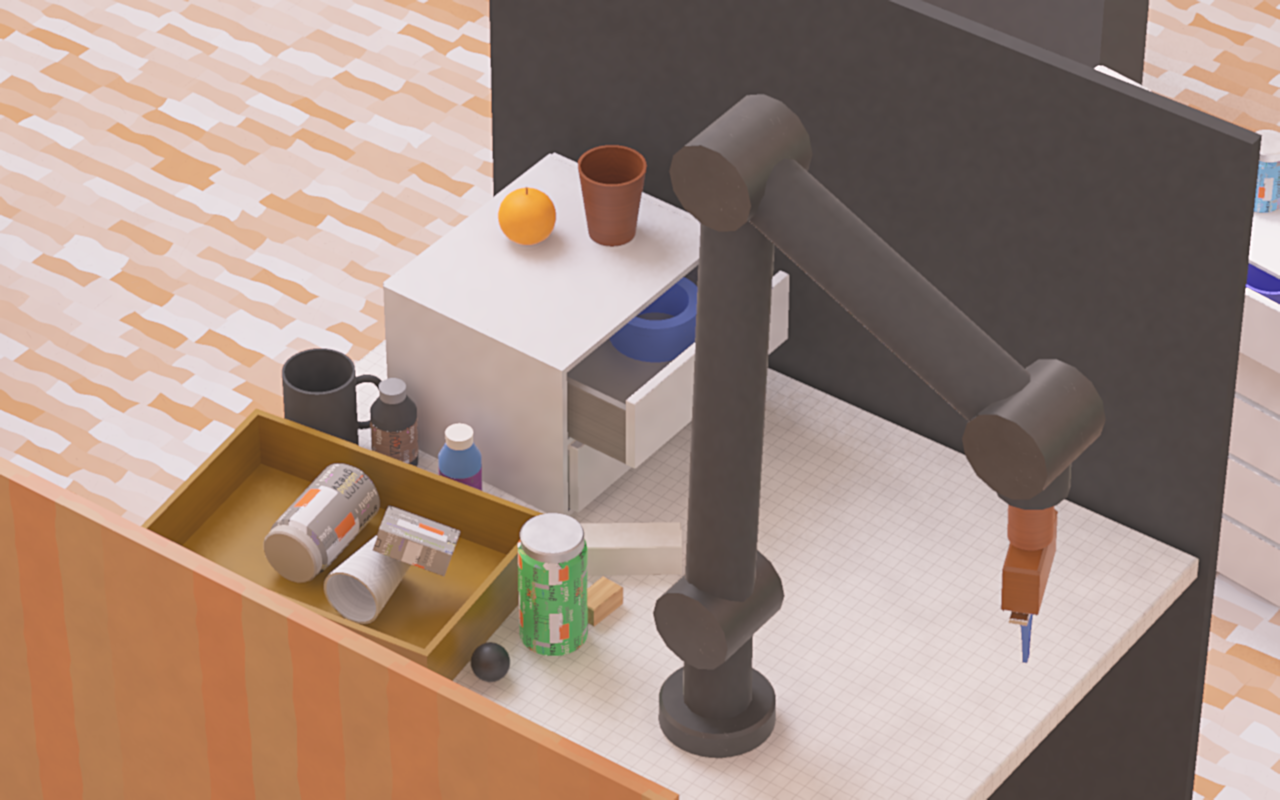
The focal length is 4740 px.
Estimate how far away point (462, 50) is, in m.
7.596
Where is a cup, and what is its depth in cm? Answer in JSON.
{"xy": [611, 193], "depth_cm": 525.3}
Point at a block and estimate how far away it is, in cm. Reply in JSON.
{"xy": [603, 600], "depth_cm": 513.4}
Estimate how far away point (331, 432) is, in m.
5.307
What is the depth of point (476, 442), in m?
5.299
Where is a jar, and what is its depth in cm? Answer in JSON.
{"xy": [553, 585], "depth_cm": 503.0}
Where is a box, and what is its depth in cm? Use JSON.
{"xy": [416, 541], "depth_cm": 509.1}
